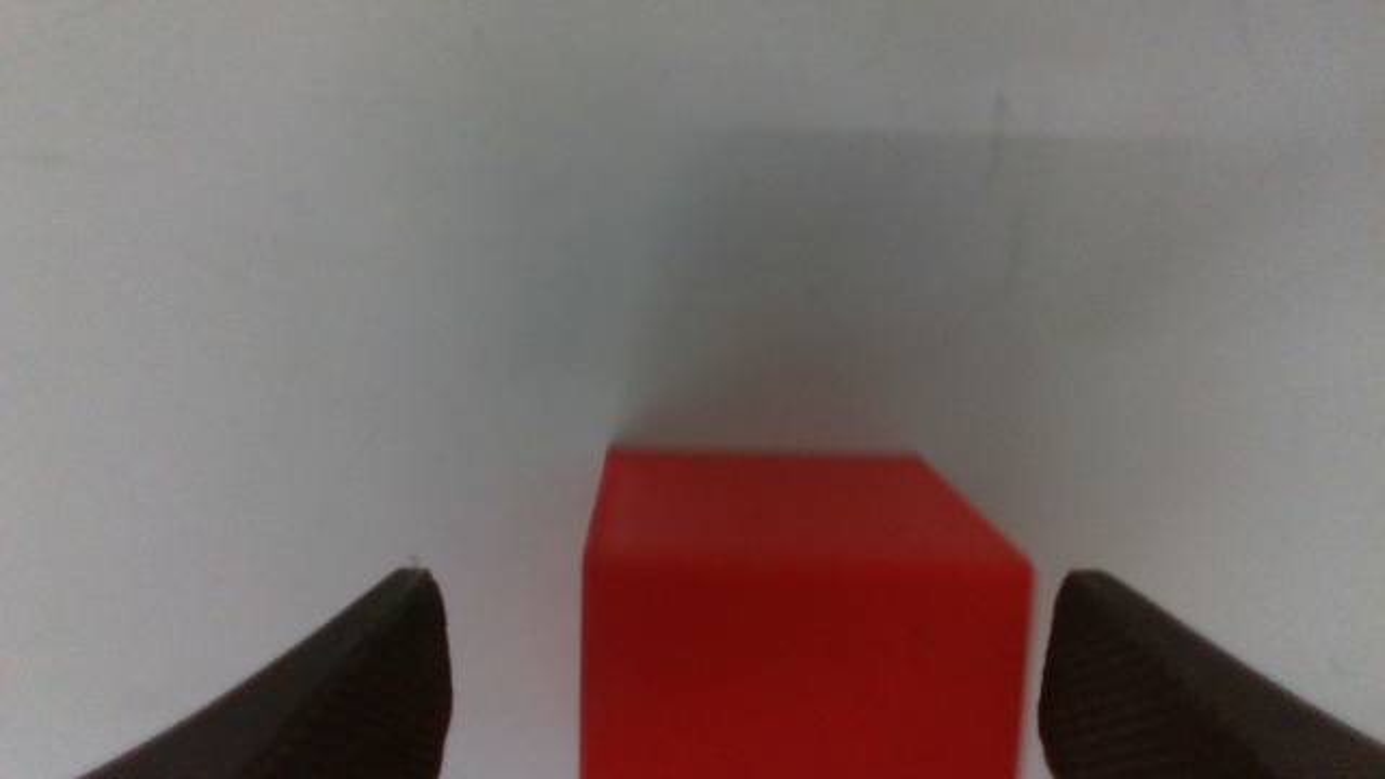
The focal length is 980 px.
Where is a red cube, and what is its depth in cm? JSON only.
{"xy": [801, 606], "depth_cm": 10.6}
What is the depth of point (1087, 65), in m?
0.142
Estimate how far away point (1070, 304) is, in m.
0.147
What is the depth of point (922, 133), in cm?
14.3
